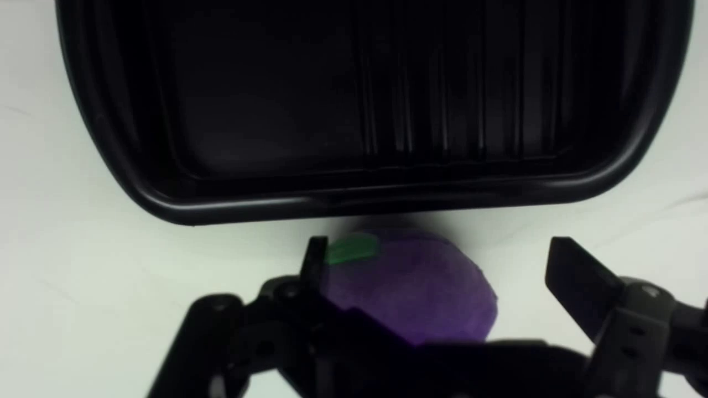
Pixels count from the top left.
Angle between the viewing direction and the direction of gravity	16 degrees
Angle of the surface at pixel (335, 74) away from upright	89 degrees
